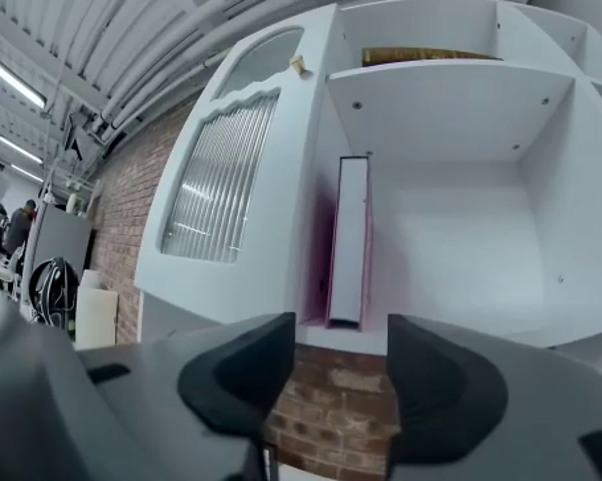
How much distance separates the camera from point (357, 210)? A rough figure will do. Roughly 173 millimetres from the viewpoint.
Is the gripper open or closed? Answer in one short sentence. The gripper is open.
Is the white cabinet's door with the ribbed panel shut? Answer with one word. No
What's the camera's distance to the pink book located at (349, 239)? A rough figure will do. 170 millimetres, roughly.
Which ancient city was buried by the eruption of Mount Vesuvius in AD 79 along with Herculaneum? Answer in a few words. The city of Pompeii
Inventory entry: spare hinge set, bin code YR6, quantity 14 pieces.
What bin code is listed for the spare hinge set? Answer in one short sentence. The bin code for the spare hinge set is YR6.
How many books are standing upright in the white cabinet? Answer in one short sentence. There is one book standing upright in the cabinet.
